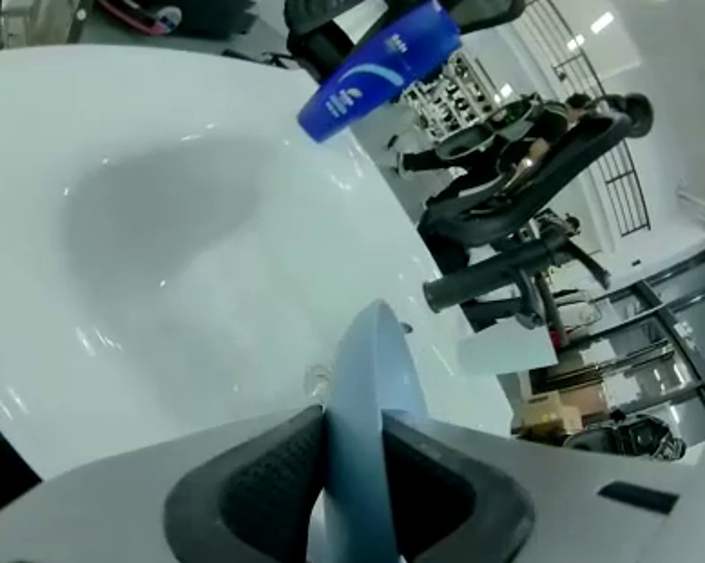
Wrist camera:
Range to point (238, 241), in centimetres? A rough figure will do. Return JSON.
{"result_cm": 27}
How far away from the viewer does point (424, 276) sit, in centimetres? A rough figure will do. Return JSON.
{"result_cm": 37}
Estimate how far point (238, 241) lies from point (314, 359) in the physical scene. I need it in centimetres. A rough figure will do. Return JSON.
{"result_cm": 16}
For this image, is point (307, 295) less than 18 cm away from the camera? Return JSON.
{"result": false}
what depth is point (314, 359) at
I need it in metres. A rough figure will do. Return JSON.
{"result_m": 0.32}
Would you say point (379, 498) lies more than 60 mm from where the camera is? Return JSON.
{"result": true}
